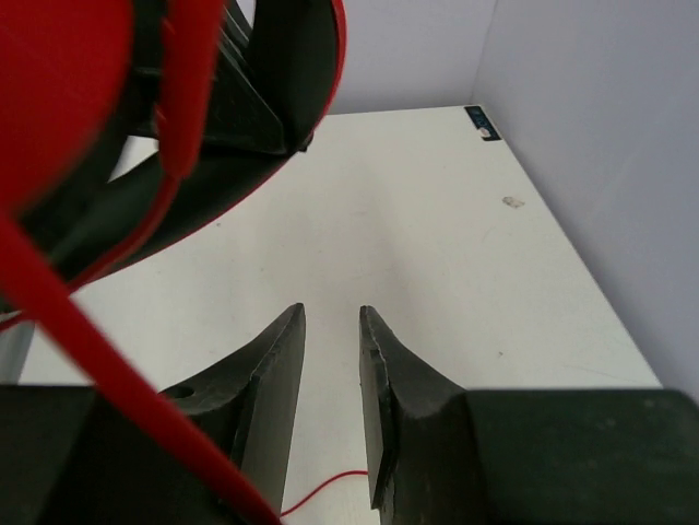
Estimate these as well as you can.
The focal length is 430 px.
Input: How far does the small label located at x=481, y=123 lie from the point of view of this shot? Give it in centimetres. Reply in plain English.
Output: 78.0 centimetres or so.
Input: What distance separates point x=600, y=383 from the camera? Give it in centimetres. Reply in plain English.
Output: 47.5 centimetres.
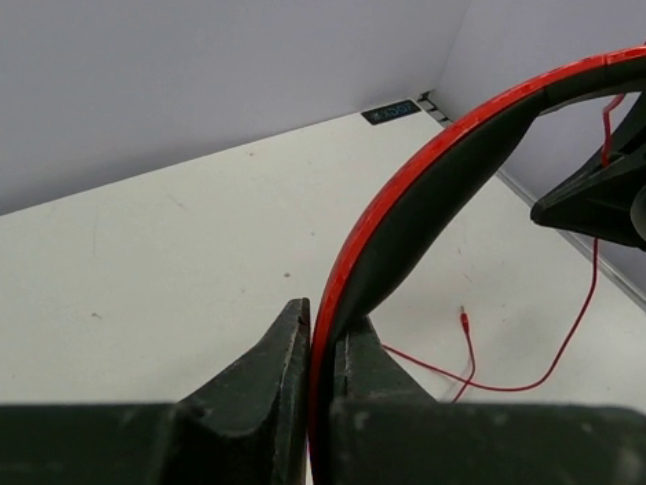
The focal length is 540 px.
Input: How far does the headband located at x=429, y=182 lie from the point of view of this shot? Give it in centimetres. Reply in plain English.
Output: 11.8 centimetres or so.
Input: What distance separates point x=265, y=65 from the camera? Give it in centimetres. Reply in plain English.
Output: 69.5 centimetres.
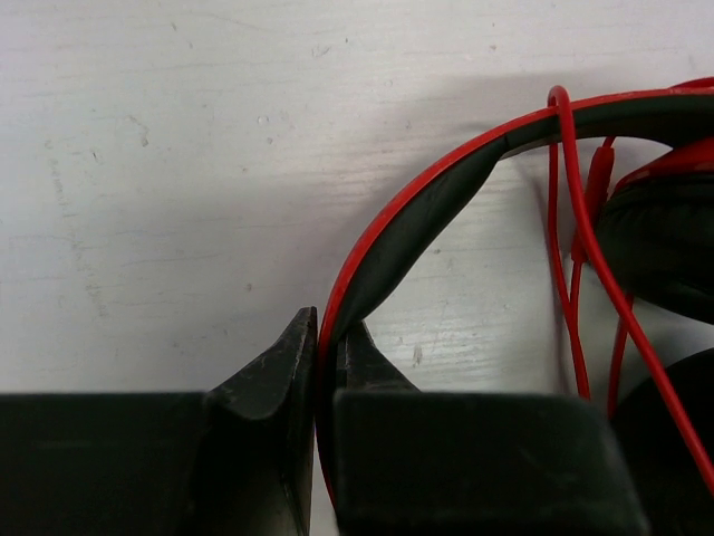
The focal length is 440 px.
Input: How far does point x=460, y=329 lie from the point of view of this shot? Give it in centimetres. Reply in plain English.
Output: 17.2 centimetres or so.
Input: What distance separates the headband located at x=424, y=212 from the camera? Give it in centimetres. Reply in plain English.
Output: 12.0 centimetres.
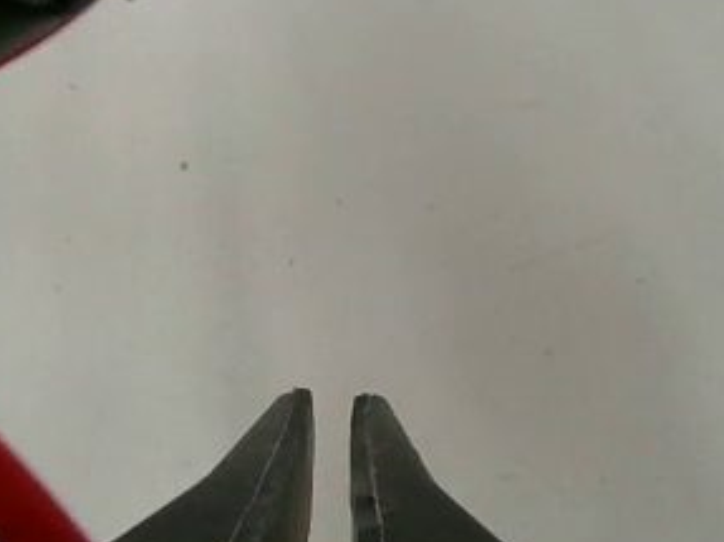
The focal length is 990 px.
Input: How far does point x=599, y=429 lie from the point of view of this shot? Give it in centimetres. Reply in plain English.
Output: 44.8 centimetres or so.
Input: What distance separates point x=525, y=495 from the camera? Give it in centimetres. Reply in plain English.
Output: 43.4 centimetres.
